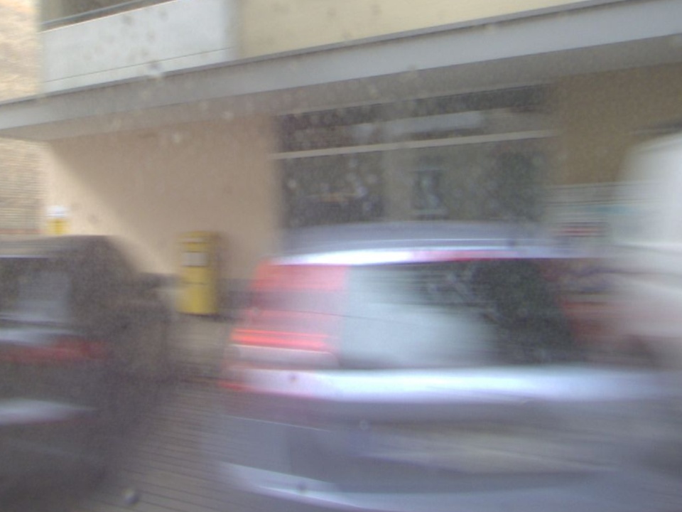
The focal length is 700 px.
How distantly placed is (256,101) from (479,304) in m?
6.03

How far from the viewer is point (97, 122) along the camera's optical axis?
10.2 m

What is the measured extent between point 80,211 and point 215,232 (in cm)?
284

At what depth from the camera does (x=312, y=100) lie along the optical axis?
9281 millimetres

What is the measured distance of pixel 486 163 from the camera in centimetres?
915

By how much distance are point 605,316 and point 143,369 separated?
208 inches

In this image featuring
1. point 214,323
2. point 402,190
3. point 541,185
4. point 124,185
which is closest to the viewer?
point 541,185

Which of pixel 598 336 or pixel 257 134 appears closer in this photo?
pixel 598 336

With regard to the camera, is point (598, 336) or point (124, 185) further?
point (124, 185)

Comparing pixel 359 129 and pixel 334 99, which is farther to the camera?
pixel 359 129

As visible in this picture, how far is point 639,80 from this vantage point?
27.4 feet

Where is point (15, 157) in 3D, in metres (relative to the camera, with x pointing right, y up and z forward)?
(-10.50, 3.05, 21.24)

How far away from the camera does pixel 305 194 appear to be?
1005 cm

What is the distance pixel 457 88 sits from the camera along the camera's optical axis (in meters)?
9.01

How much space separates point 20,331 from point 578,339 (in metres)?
2.48

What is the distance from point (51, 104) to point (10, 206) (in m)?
12.8

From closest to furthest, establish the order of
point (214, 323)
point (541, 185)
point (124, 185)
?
1. point (541, 185)
2. point (214, 323)
3. point (124, 185)

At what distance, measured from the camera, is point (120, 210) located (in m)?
11.3

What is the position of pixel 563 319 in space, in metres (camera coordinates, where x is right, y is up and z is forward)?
(0.85, -0.24, 2.90)

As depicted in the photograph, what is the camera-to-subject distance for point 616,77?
334 inches

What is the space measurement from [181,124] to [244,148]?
4.01 ft

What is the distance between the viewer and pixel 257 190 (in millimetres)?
10290

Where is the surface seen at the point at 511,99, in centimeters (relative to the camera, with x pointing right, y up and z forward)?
(223, 202, 976)
